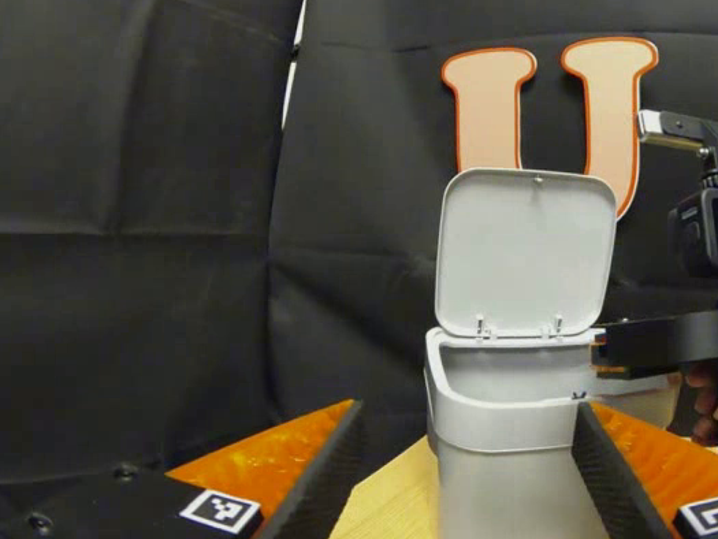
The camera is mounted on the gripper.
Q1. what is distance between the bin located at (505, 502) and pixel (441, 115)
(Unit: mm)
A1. My estimate is 642 millimeters.

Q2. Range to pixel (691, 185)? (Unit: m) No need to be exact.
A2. That's 0.45 meters.

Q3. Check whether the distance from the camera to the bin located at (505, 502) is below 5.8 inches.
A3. Nope

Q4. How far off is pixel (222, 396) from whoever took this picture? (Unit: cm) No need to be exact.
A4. I'd estimate 75 centimeters.

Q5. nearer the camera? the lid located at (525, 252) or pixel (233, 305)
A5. The lid located at (525, 252), I think.

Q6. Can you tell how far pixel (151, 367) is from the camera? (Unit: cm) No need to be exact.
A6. Roughly 64 centimeters.

